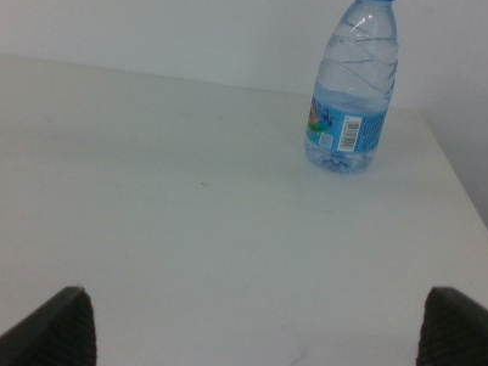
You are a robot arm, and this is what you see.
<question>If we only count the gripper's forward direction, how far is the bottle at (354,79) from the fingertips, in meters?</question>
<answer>0.347 m</answer>
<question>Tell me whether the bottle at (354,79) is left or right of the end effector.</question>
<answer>right</answer>
